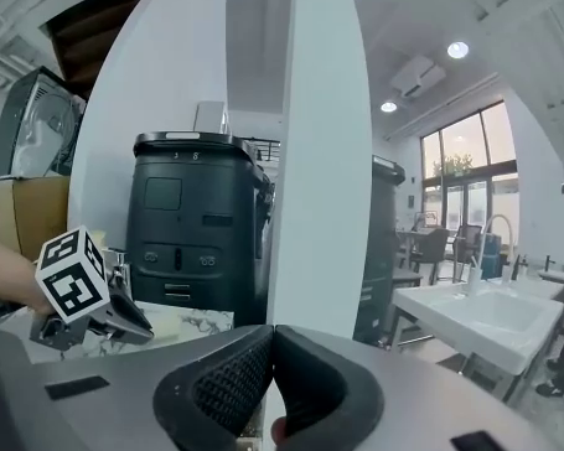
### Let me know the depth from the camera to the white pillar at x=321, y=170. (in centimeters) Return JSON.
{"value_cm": 40.3}

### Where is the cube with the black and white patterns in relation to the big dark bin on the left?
The patterned cube is in front of the bin and to its left.

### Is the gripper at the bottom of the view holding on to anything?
No object is clearly held in the gripper, and its two dark fingertips are touching each other at the top.

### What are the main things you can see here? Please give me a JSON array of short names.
["gripper", "cube with black and white markers", "dark plastic bins", "white partition", "white sink", "faucet", "chairs", "large window", "ceiling lights", "cardboard box"]

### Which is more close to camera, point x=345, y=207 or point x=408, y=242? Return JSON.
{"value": "point x=345, y=207"}

